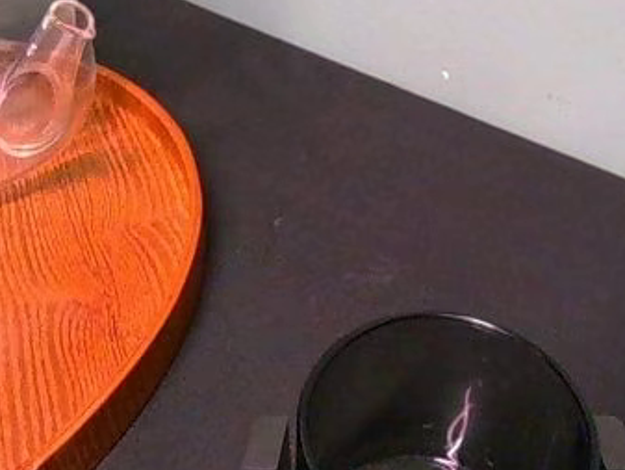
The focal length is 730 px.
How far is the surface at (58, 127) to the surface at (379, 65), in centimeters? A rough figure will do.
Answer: 19 cm
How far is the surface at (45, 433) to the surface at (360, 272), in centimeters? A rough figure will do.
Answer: 12 cm
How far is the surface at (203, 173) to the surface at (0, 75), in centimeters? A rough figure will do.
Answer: 9 cm
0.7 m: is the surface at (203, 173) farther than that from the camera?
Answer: nope
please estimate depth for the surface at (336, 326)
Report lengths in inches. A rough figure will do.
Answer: 10 in
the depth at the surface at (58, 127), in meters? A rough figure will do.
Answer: 0.30 m
